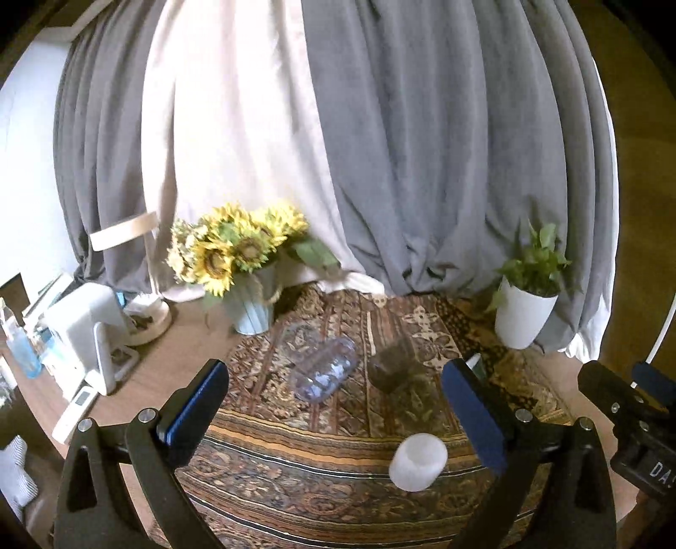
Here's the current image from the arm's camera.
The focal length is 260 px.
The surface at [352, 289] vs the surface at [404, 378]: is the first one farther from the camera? Yes.
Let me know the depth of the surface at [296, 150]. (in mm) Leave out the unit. 476
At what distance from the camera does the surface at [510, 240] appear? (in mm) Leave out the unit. 526
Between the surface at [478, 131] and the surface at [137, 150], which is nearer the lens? surface at [478, 131]
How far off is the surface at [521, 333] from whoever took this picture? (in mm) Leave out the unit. 454
